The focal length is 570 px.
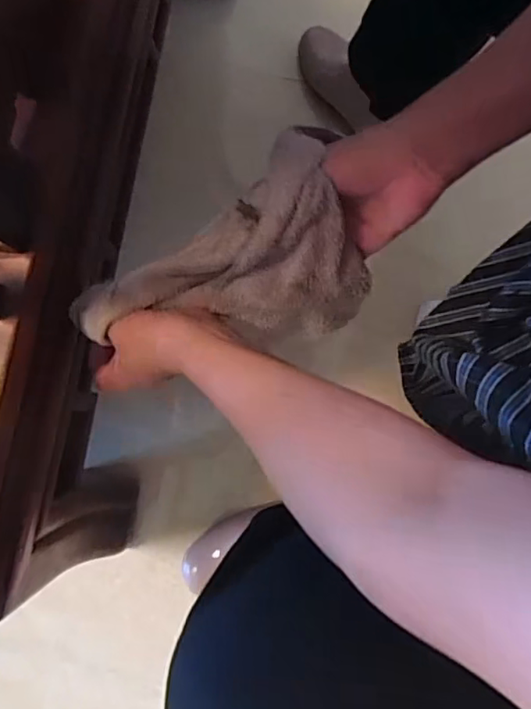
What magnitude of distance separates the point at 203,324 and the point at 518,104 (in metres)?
0.25

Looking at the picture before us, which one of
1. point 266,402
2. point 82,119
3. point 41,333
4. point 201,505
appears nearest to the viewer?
point 266,402

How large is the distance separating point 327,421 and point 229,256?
14.3 centimetres

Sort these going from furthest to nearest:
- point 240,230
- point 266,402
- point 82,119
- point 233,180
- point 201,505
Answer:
1. point 233,180
2. point 201,505
3. point 82,119
4. point 240,230
5. point 266,402

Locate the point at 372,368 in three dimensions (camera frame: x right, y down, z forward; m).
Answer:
(0.142, 0.015, 0.773)

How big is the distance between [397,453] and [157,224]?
773mm

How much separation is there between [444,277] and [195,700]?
0.59 metres

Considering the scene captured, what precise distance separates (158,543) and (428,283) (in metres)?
0.48

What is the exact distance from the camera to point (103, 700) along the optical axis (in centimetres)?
73.1

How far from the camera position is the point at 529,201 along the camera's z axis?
0.70 m

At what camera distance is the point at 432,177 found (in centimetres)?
35.2

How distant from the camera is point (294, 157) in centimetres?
35.0

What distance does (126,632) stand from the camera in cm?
73.4

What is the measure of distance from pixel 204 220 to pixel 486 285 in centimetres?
62.9

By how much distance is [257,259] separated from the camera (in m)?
0.39

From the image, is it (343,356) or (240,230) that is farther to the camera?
(343,356)

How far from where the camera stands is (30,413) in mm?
511

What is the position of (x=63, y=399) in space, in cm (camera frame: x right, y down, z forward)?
(-19.2, 3.9, 55.5)

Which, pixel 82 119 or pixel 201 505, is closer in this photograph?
pixel 82 119

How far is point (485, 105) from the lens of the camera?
0.33 meters

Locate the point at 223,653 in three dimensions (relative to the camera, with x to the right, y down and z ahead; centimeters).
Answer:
(-2.2, 15.6, 32.6)

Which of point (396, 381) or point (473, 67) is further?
point (396, 381)

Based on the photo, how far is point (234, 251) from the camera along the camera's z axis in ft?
1.26
